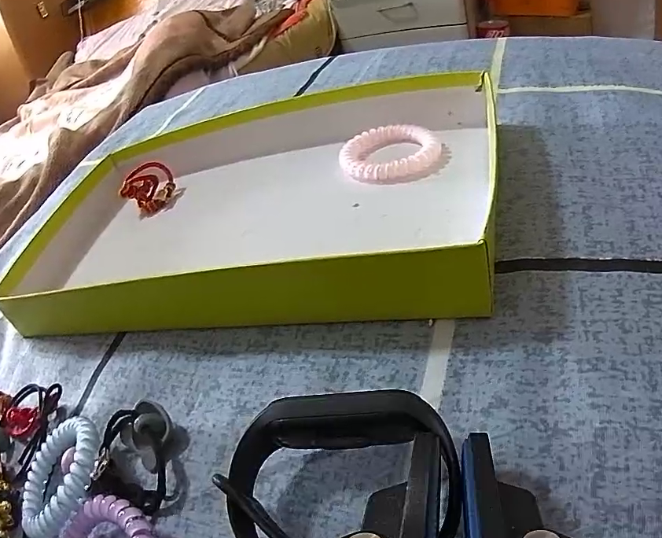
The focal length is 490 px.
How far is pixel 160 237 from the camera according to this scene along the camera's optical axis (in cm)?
27.0

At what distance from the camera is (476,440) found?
0.104 m

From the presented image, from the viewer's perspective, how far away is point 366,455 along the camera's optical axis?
13.5 cm

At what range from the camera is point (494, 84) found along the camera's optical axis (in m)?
0.293

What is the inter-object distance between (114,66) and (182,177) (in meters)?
1.300

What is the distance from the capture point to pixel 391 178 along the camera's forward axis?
234 millimetres

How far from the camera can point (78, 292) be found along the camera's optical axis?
20.0 cm

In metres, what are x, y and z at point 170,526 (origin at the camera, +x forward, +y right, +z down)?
(0.137, -0.057, 0.080)

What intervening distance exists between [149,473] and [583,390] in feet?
0.492

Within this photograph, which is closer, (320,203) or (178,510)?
(178,510)

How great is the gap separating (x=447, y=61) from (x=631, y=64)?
0.451ft

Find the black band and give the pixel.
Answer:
[336, 420]

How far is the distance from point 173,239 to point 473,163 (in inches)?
6.48

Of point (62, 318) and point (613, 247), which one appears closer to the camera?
point (613, 247)

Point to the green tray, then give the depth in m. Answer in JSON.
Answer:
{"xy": [261, 290], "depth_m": 0.170}

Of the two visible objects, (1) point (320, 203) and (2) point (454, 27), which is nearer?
(1) point (320, 203)

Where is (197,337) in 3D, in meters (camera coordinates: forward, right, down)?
(0.196, -0.056, 0.027)

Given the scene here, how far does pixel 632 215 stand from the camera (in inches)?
6.69

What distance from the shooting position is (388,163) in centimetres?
23.1
